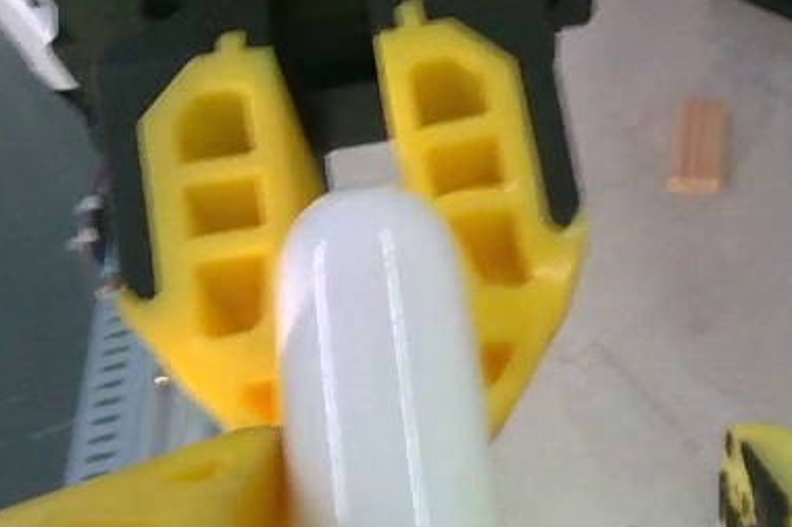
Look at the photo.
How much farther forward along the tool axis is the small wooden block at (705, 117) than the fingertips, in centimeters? Approximately 38.5 cm.
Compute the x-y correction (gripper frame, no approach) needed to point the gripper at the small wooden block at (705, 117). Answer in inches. Move 4.8 in to the right and 4.8 in down.
